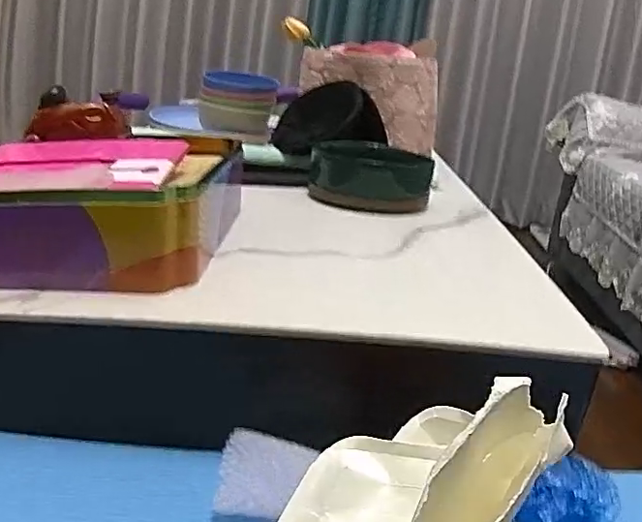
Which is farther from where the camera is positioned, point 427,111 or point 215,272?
point 427,111

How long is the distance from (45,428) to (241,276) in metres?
0.187

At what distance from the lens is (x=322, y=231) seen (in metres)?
0.571

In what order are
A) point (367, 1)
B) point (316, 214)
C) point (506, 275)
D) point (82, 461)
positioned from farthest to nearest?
point (367, 1), point (316, 214), point (506, 275), point (82, 461)

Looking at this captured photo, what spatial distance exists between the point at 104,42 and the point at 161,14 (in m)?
0.235

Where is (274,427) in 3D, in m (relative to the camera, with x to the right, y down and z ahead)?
(-0.033, 0.112, 0.394)

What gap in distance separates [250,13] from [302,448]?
1971mm

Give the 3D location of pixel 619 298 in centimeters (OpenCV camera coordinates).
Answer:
(71.7, 6.8, 131.8)

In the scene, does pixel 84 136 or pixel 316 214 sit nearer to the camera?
pixel 84 136

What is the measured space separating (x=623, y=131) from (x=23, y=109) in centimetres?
211.1

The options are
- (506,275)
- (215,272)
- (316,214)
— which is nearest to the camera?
(215,272)

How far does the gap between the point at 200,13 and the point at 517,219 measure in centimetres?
144.9

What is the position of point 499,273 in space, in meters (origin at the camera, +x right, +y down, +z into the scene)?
(0.156, 0.008, 0.512)

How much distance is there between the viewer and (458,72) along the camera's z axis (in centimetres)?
209.8

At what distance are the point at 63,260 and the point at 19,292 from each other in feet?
0.148

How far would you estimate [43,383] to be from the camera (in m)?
0.387

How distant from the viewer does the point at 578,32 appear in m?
2.024

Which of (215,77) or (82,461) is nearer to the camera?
(82,461)

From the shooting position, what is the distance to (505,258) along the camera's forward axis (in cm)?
55.5

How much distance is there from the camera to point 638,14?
1978mm

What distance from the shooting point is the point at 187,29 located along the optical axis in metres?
2.046

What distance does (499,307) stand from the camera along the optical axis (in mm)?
437

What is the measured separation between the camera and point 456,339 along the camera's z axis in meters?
0.378
